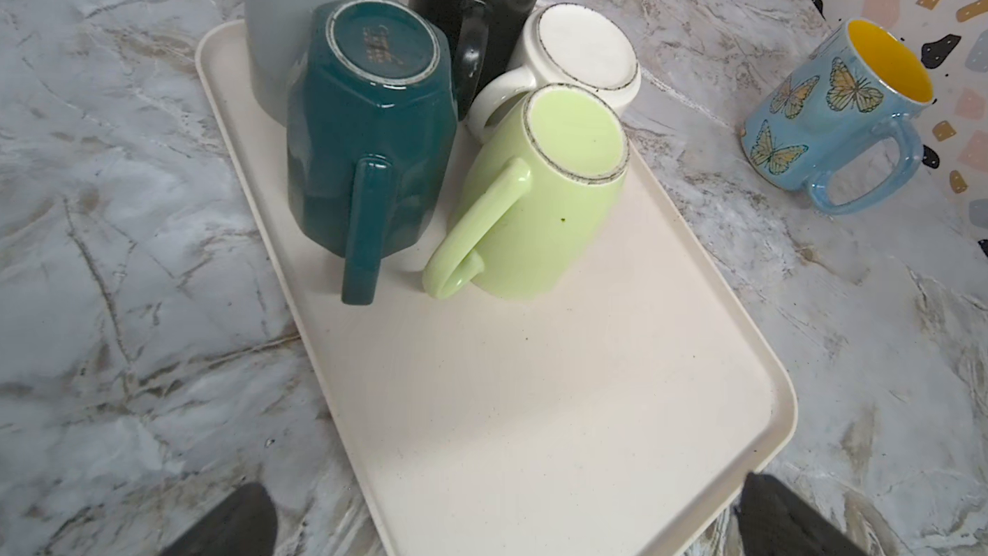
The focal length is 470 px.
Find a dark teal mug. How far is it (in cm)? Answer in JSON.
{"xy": [372, 110], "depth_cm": 18.7}
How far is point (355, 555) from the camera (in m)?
0.207
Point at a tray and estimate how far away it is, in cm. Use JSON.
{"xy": [553, 431], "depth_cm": 26.0}
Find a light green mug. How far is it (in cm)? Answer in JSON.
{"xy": [544, 180], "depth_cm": 21.2}
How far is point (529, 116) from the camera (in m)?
0.218
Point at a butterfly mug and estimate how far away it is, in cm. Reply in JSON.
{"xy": [847, 102], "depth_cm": 35.2}
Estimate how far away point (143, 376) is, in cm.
21.2
